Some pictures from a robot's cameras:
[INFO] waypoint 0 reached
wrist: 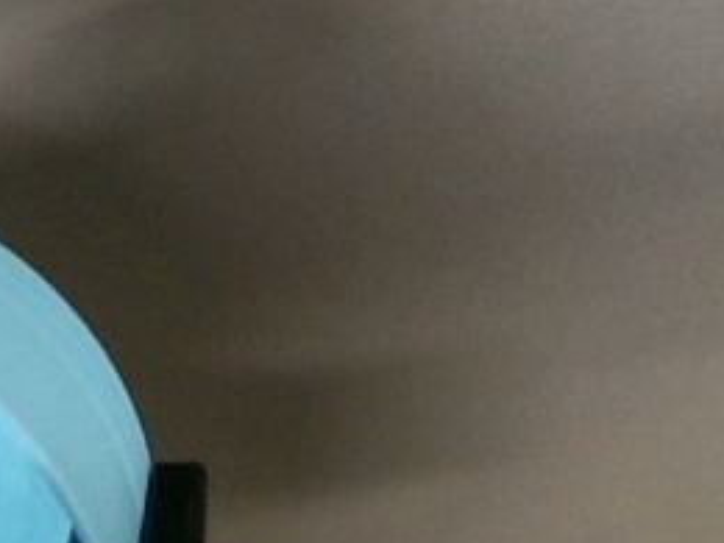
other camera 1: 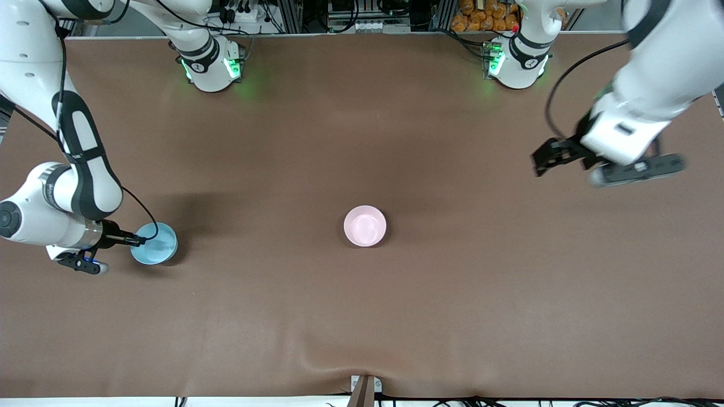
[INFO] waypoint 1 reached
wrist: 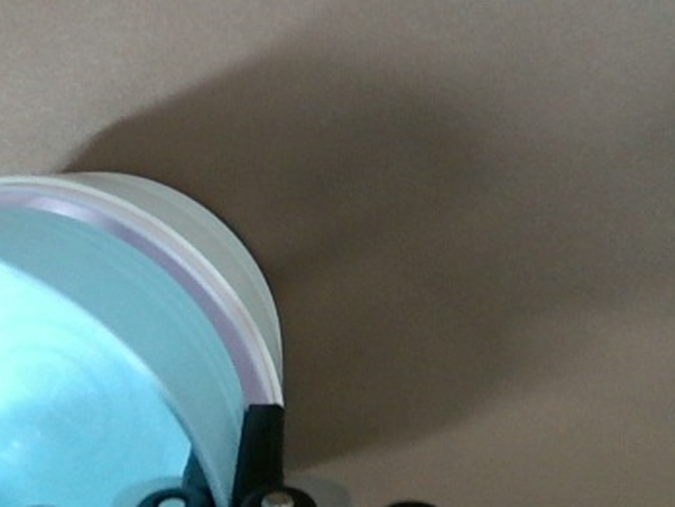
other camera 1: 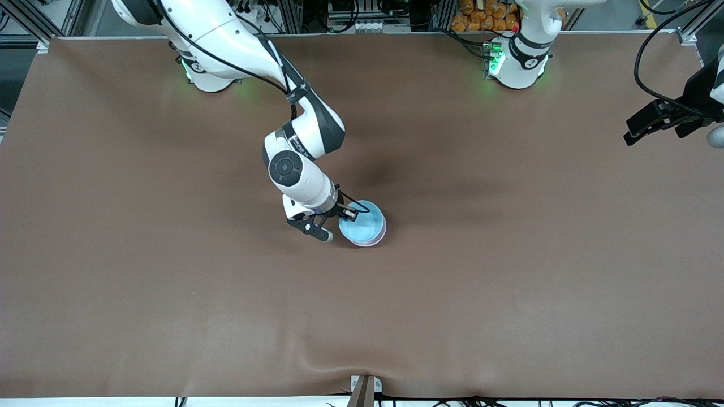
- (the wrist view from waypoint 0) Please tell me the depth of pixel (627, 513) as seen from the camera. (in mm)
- 219 mm
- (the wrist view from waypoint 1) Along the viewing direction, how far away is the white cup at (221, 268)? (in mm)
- 165 mm
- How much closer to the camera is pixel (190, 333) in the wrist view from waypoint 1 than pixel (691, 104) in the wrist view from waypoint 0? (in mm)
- 47 mm
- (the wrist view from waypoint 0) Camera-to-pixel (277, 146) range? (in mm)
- 188 mm
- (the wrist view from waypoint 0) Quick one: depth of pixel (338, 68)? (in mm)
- 183 mm
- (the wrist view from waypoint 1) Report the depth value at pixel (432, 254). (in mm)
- 203 mm
